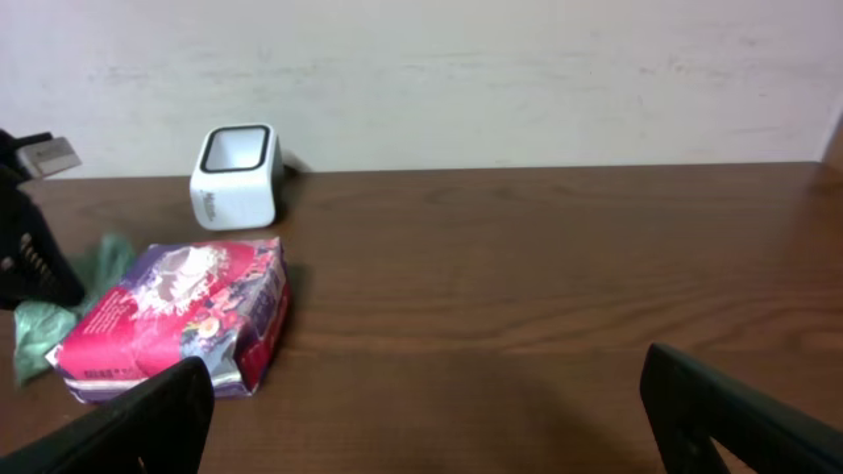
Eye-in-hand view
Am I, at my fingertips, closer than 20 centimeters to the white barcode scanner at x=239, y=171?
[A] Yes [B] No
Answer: B
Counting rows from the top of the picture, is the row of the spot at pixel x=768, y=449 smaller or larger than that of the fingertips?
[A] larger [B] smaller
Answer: A
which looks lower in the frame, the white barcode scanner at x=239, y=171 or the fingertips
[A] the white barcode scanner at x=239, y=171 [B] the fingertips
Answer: B
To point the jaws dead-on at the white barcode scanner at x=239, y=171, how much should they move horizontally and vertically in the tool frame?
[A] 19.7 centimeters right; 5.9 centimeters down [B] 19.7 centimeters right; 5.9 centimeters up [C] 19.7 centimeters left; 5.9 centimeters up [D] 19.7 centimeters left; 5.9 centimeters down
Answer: D
